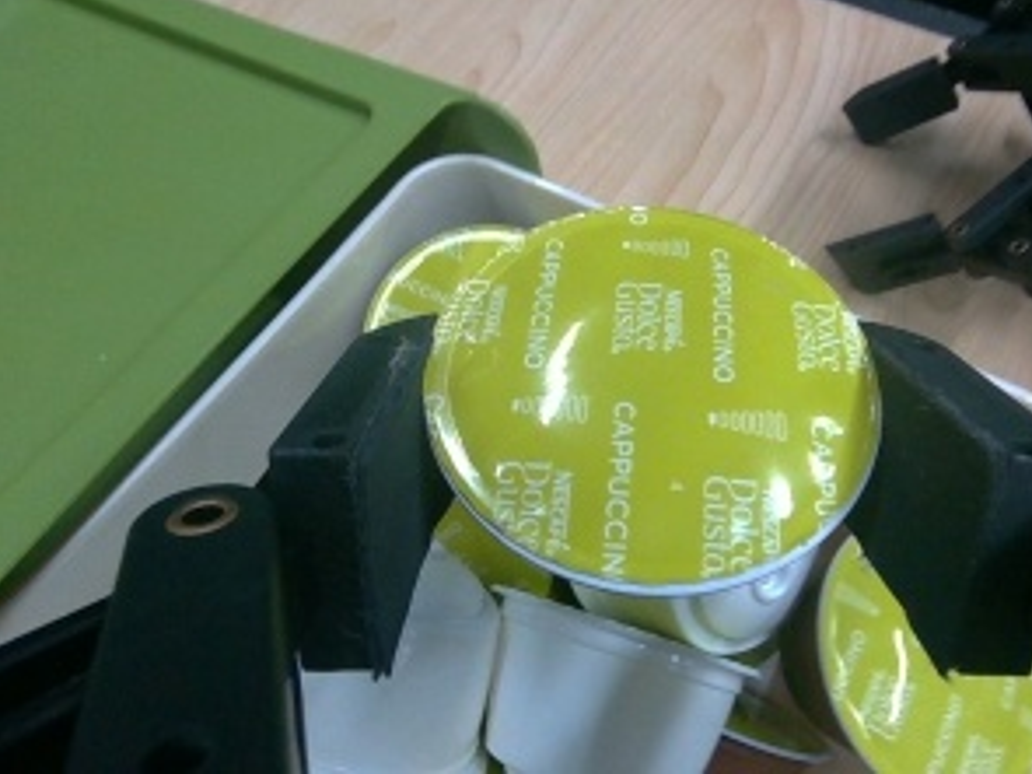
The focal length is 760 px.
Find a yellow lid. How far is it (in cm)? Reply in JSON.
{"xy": [655, 397], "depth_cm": 8.9}
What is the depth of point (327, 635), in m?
0.076
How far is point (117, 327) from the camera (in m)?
0.123
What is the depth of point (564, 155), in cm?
32.5
